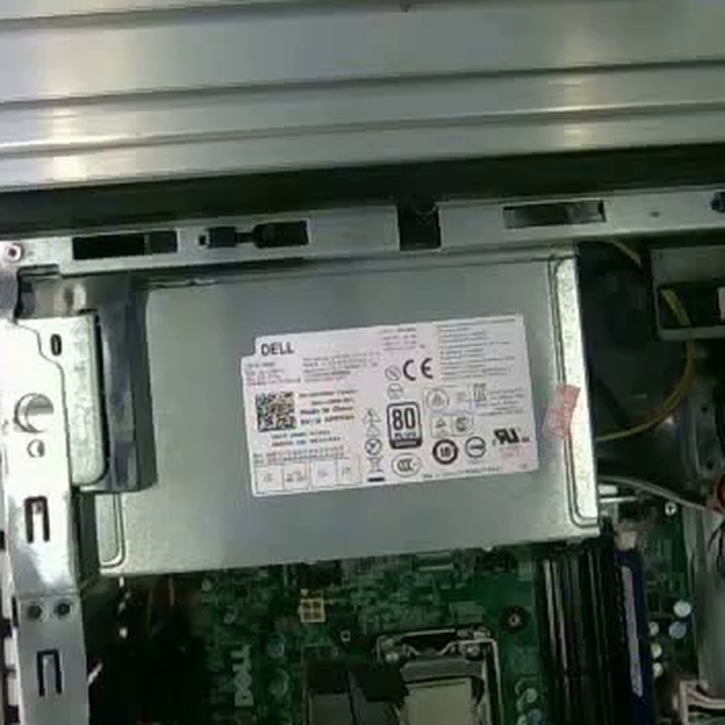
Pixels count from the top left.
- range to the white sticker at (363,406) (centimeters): 21.9
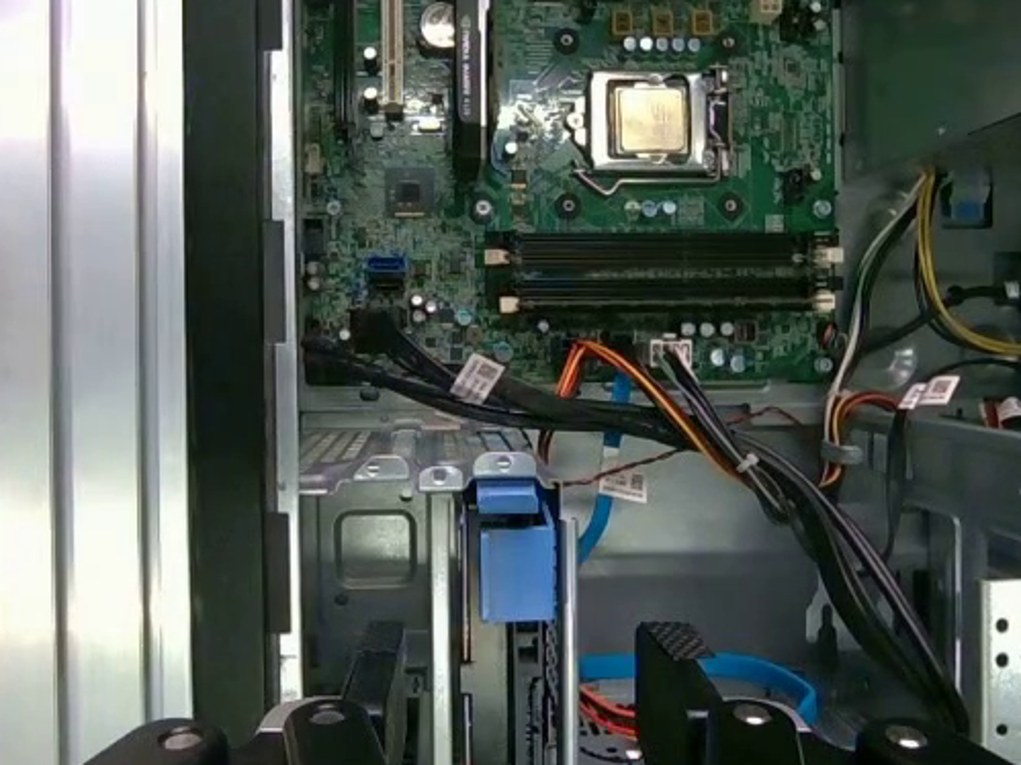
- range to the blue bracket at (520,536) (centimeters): 22.7
